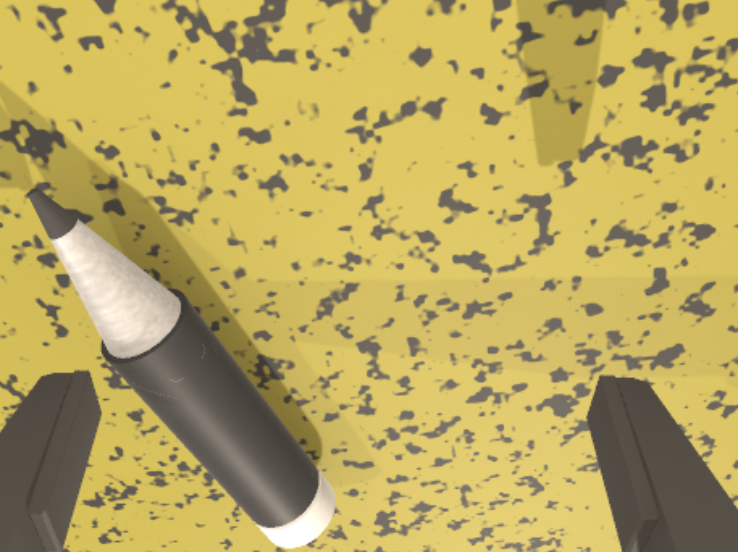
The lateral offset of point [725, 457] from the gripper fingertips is 8 cm right.
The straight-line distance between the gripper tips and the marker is 3 cm.
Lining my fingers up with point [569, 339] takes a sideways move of 4 cm right.
